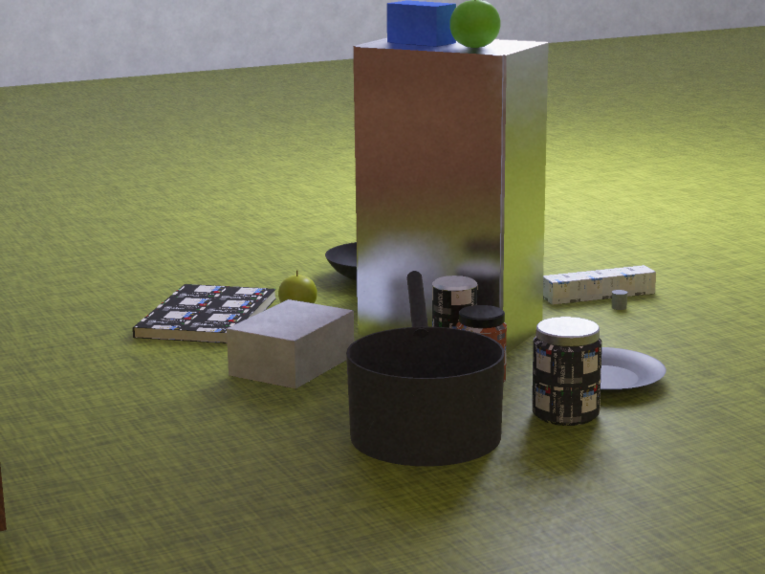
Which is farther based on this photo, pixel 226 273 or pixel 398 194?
pixel 226 273

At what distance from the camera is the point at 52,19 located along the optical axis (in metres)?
4.777

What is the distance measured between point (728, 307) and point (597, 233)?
50.8 cm

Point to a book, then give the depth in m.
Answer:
(203, 313), 2.312 m

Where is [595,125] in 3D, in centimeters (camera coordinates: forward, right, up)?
(395.7, 58.3, 44.1)

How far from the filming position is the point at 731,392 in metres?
1.996

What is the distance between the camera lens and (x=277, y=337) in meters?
2.023

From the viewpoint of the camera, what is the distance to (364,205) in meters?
2.190

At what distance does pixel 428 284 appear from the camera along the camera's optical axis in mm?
2172

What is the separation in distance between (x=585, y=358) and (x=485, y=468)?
212 millimetres

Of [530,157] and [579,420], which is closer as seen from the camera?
[579,420]

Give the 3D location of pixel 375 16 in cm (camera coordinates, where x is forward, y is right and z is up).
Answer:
(531.7, -2.6, 99.4)

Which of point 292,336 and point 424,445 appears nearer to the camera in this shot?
point 424,445

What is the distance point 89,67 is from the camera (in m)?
4.874

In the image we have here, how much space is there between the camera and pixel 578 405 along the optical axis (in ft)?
6.149

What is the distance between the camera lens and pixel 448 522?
1.618m

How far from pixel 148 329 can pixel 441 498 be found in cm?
73.6

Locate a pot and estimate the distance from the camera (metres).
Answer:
(425,405), 1.743 metres

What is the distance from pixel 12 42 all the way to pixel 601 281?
2921 mm
